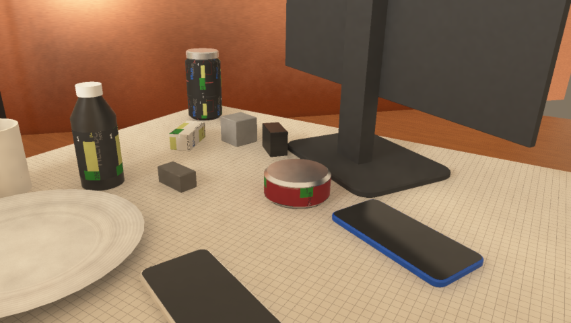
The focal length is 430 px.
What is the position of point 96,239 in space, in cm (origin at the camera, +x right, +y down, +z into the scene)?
(-19.4, 8.1, 44.2)

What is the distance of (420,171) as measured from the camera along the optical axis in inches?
24.07

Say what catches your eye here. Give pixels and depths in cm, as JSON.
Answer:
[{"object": "can", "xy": [297, 184], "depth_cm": 50.7}, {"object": "block", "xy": [177, 176], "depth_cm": 54.9}, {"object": "bottle", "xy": [96, 139], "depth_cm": 53.2}]

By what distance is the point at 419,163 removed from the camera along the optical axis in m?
0.640

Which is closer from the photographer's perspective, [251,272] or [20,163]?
[251,272]

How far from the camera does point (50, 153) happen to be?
0.674m

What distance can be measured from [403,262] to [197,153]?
38.9 cm

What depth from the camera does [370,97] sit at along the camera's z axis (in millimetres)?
597

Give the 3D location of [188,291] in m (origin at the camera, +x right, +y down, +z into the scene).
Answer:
(-0.082, 0.110, 0.364)

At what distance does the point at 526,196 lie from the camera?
566mm

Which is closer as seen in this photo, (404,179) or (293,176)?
(293,176)

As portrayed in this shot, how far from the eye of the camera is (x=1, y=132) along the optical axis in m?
0.504

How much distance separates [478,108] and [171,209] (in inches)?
14.41

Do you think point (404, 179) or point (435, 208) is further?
point (404, 179)

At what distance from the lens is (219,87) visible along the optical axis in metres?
0.847

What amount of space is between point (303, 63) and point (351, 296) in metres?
0.496

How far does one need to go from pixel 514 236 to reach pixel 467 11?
9.78 inches

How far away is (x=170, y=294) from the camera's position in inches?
14.20
